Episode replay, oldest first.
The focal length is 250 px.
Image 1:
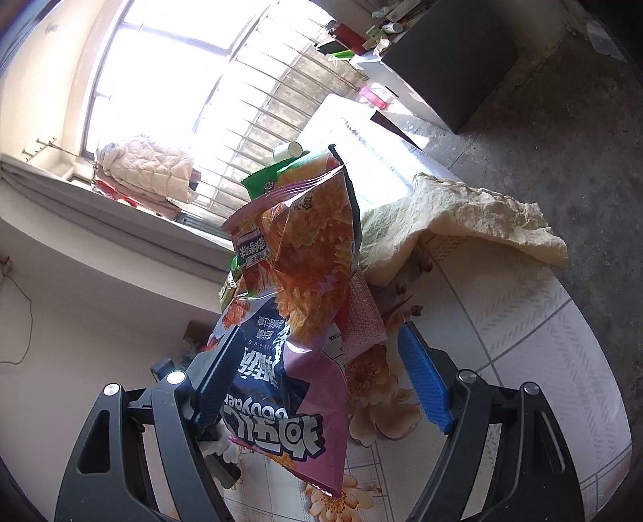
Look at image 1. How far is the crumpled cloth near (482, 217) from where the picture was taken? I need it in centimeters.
11.7
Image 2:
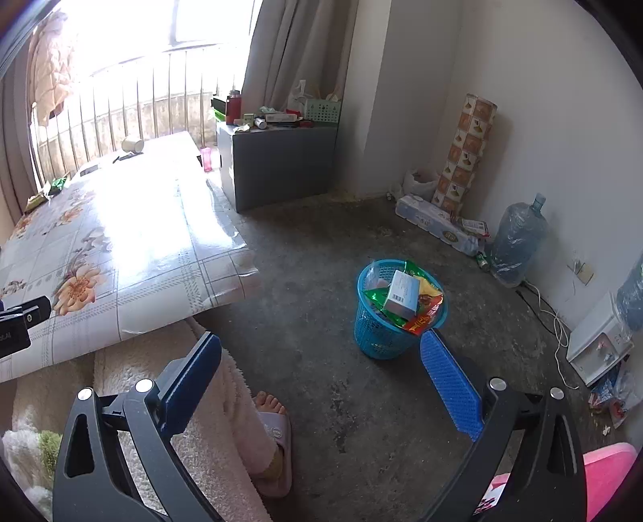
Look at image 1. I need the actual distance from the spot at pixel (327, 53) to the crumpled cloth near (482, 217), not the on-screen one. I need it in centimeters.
155.6
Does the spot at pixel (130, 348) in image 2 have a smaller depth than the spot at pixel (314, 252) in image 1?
no
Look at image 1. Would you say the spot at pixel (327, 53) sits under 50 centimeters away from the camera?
no
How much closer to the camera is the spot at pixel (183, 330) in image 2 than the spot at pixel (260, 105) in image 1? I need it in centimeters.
146.9
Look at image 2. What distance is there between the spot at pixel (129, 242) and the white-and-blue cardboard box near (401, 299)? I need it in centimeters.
52.1
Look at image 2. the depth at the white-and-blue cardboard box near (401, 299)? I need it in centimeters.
52.7
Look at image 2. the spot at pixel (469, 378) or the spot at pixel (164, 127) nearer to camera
spot at pixel (469, 378)
